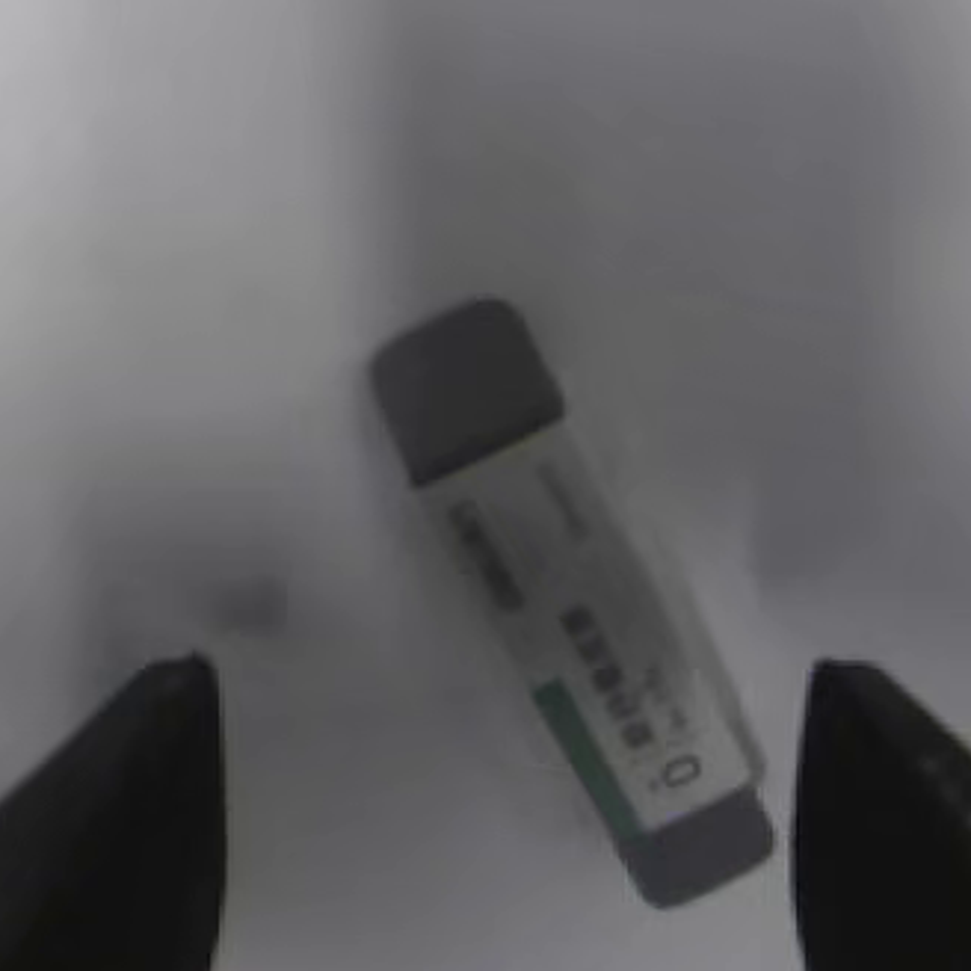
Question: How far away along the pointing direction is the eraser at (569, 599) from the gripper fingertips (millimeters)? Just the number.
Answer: 20

